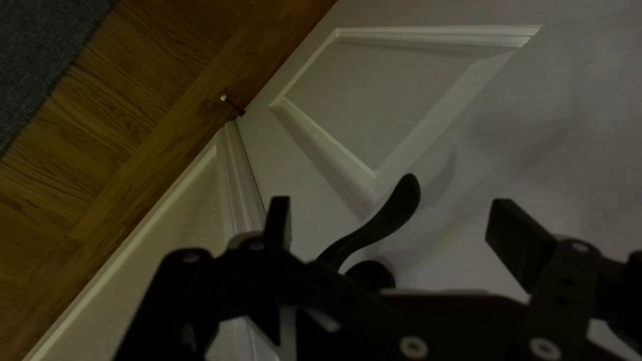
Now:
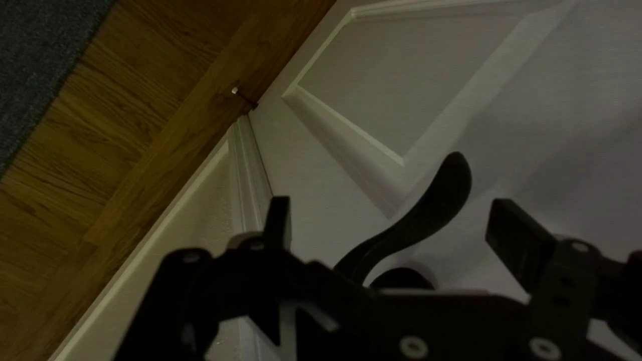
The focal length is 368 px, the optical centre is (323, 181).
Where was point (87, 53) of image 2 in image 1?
[81, 57]
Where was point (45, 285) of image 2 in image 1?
[28, 280]
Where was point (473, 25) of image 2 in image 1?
[436, 61]
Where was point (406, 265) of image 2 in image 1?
[373, 258]
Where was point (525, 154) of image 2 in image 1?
[464, 173]
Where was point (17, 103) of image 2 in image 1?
[9, 102]
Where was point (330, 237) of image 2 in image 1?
[312, 236]
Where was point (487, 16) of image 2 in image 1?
[447, 55]
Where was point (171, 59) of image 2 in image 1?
[163, 65]
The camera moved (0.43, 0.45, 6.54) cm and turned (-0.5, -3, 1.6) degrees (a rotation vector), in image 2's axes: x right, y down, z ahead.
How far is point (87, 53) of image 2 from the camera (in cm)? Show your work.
Match in image 1: (81, 57)
Lens distortion: small
Without the rotation = (81, 57) rotated by (0.5, 3, -1.6) degrees = (104, 64)
Disparity in x = 104 − 87 = 17 px
Pixels from centre = 104 − 323 = -219 px
Depth = (focal length × move right − pixels from centre × move ahead) / disparity = (368 × 0.43 − (-219) × 6.54) / 17 = (158.24 − (-1432.26)) / 17 = 1590.5 / 17 = 93.6 cm
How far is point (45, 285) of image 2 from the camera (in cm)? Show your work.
Match in image 1: (28, 280)
Lens distortion: small
Without the rotation = (28, 280) rotated by (0.5, 3, -1.6) degrees = (62, 280)
Disparity in x = 62 − 45 = 17 px
Pixels from centre = 62 − 323 = -261 px
Depth = (focal length × move right − pixels from centre × move ahead) / disparity = (368 × 0.43 − (-261) × 6.54) / 17 = (158.24 − (-1706.94)) / 17 = 1865.18 / 17 = 109.7 cm
